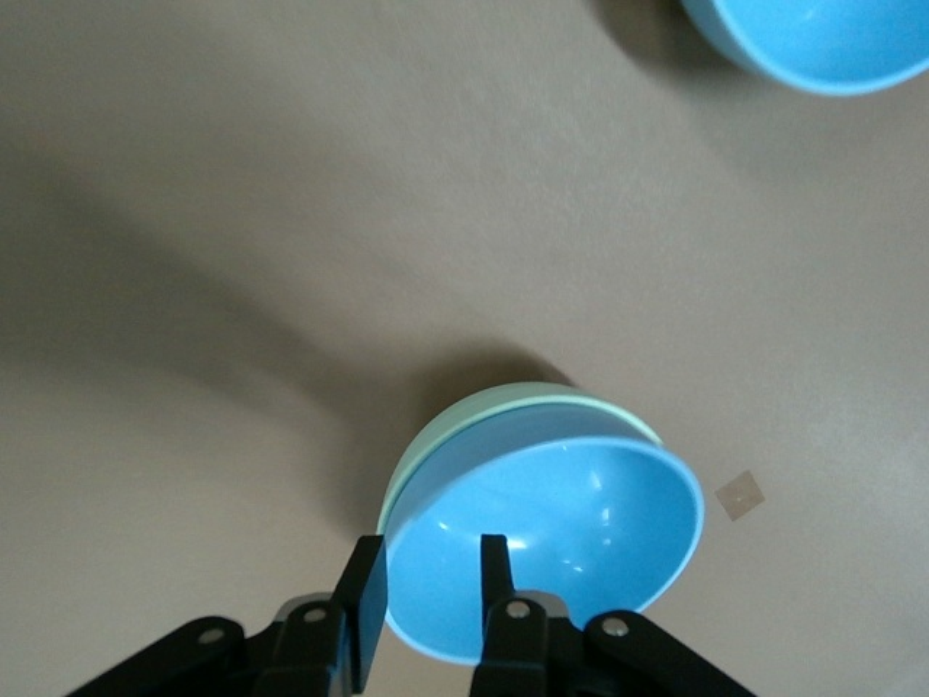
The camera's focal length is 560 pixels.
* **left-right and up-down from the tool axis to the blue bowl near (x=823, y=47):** 5 inches to the right; 7 inches up
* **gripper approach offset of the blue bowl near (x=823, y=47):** 2 inches
